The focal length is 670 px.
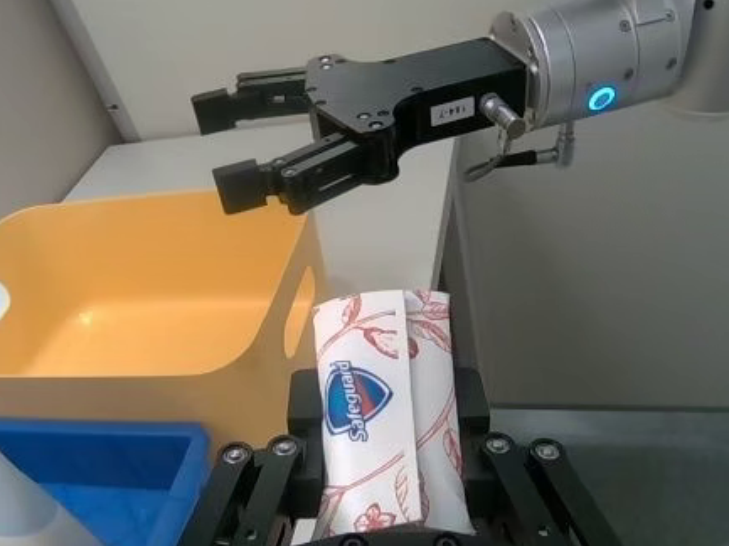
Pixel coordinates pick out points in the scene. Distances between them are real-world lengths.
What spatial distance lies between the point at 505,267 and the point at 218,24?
0.496 meters

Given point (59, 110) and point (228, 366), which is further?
point (59, 110)

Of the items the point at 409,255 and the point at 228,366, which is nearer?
the point at 228,366

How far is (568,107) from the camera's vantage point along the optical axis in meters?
0.326

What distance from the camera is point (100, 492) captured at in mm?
491

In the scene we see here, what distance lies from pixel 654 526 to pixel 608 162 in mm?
600

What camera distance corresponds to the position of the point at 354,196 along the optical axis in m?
0.727

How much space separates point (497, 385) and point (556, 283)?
23.7cm

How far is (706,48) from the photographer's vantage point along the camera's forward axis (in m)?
0.323

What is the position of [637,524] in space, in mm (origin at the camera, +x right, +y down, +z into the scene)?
(440, 406, 1038)

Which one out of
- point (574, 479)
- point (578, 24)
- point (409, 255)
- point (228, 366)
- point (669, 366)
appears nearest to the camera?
point (574, 479)

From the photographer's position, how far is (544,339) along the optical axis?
3.377 ft

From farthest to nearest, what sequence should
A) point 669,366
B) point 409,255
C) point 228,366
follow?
point 669,366, point 409,255, point 228,366

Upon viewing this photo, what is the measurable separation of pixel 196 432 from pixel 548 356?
0.739 meters

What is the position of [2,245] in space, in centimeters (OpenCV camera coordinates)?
(-30.5, -2.3, 55.7)

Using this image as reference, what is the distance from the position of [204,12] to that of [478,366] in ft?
2.178

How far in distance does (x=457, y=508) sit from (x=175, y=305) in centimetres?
50.5

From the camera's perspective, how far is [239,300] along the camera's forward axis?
59.7 cm

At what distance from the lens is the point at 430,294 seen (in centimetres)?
16.8

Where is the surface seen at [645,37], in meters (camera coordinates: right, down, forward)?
(0.131, -0.109, 0.316)

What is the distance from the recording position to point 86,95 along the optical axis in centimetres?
89.9

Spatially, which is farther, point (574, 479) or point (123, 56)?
point (123, 56)

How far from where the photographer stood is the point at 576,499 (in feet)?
0.452
